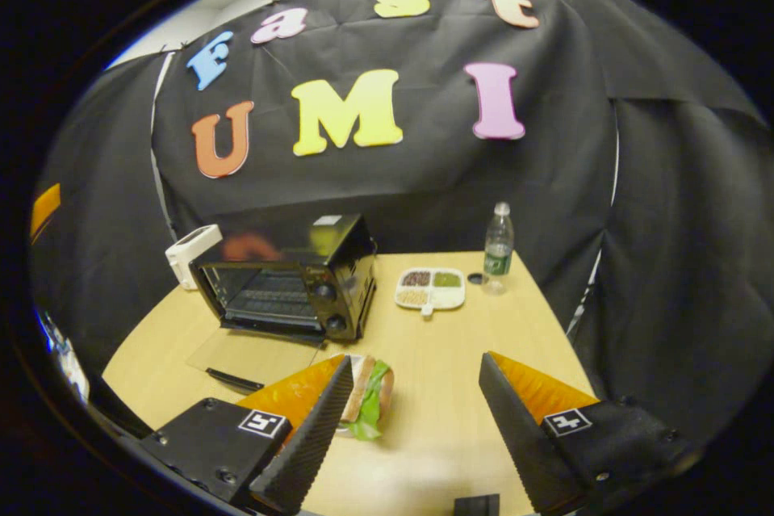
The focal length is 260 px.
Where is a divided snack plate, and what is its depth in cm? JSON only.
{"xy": [432, 287], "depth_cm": 57.9}
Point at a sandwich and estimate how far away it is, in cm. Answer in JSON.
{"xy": [367, 404], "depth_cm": 22.5}
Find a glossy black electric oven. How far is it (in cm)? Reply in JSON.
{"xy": [292, 293], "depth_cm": 55.5}
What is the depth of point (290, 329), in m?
0.446
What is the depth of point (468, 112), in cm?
63.4
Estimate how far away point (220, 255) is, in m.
0.415
